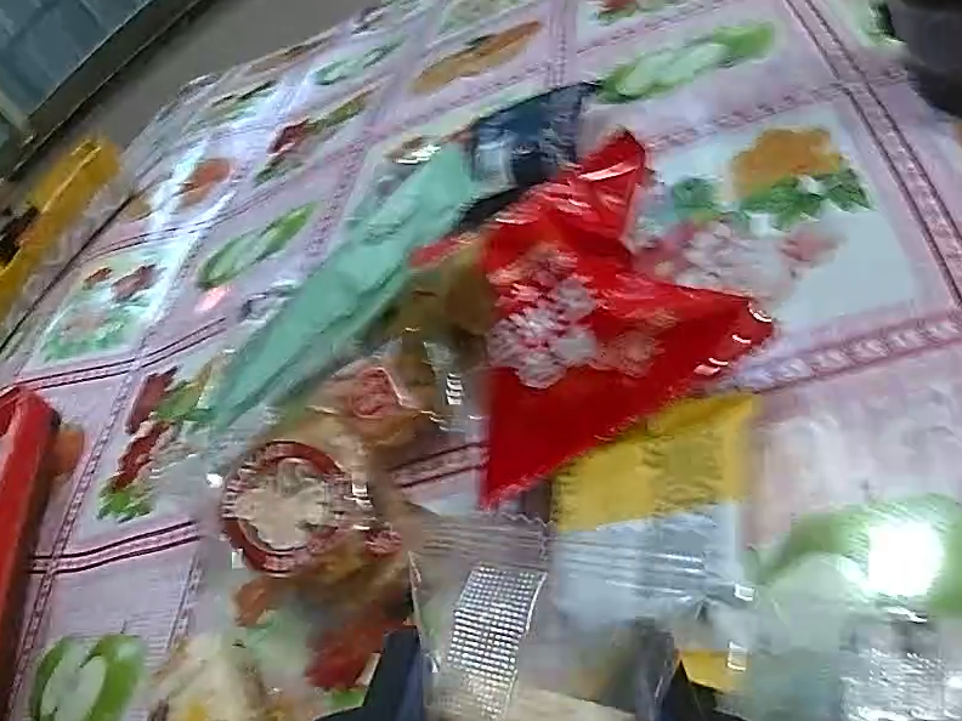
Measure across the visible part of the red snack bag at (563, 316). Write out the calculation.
Real span ~ 5.5 cm
Edge pixels: (498, 219), (634, 421)
Span in the image = sqrt((634 - 498)**2 + (421 - 219)**2) = 244 px
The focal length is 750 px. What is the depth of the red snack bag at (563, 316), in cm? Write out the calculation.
Depth = focal length * real span / span in the image = 750 * 5.5 / 244 = 16.9 cm
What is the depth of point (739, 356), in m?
0.159
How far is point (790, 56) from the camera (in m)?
0.250
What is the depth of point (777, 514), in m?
0.149
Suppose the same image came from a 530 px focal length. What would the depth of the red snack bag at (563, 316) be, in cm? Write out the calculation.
Depth = focal length * real span / span in the image = 530 * 5.5 / 244 = 11.9 cm
